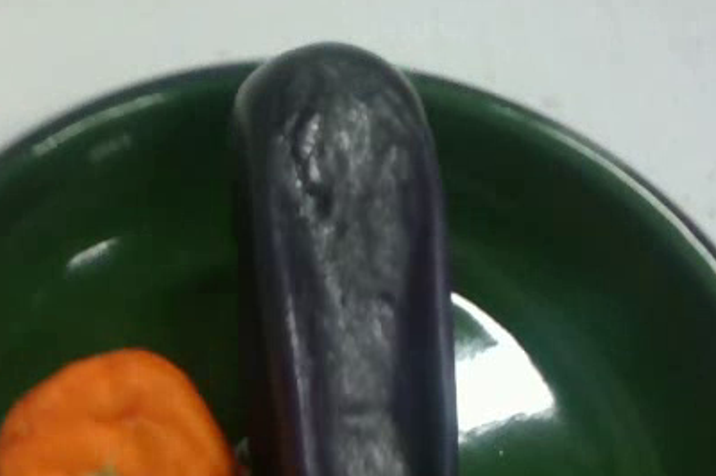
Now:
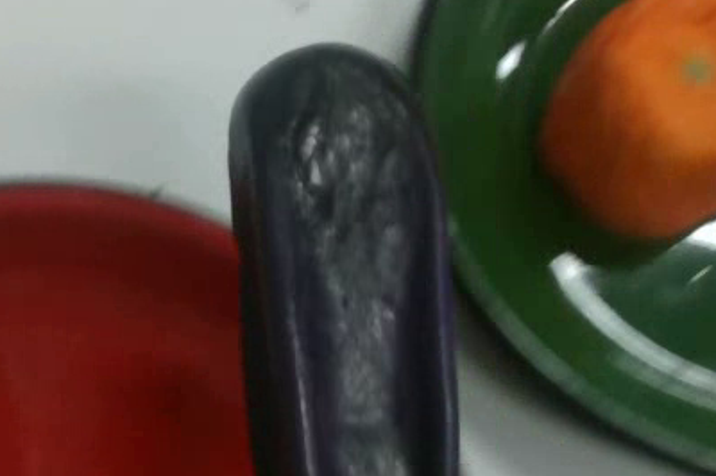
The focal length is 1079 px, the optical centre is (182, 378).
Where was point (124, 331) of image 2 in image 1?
out of view
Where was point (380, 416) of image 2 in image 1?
moved
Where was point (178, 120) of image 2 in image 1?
out of view
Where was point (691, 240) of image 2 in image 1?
out of view
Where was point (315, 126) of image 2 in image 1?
moved
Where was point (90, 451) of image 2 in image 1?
out of view
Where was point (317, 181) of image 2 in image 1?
moved
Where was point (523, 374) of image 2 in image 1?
out of view
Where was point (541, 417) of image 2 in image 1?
out of view
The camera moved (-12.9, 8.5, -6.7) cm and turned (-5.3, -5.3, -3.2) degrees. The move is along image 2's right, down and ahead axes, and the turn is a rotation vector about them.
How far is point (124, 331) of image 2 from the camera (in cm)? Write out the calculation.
Match in image 1: out of view, so can't triangulate
Depth ≈ 31.9 cm
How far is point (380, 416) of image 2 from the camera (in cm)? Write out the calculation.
Match in image 1: it moved, so can't triangulate
Depth ≈ 15.9 cm
